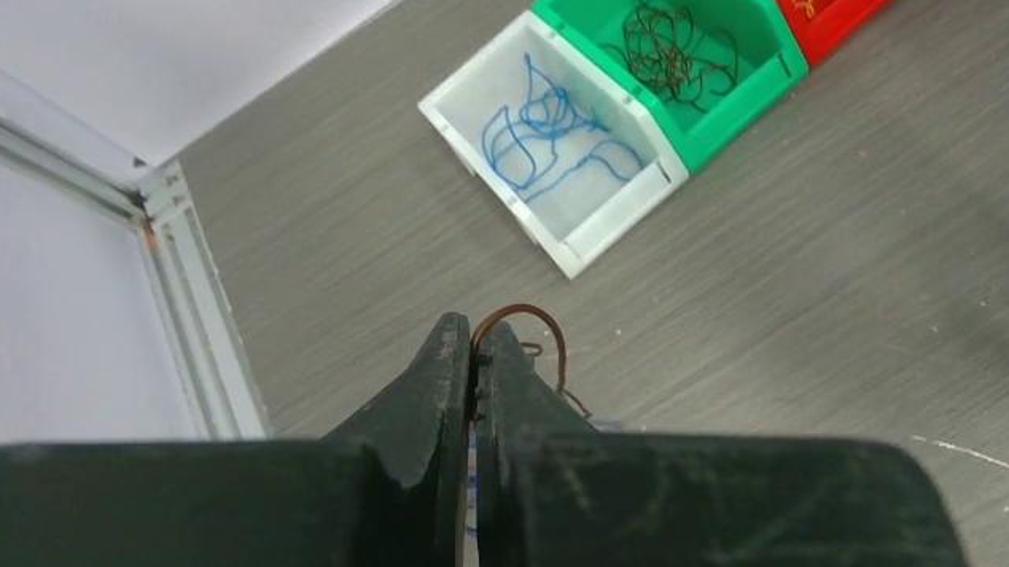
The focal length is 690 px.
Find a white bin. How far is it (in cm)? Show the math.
Location: (576, 211)
Opposite edges: (480, 51), (632, 225)
Size in the image = √((632 - 480)² + (225 - 51)²) = 231 px
Real size ≈ 18.5 cm
Depth = focal length · real size / size in the image = 690 · 18.5 / 231 = 55.3 cm
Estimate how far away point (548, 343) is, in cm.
53.6
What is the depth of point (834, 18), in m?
0.510
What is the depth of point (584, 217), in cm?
55.9
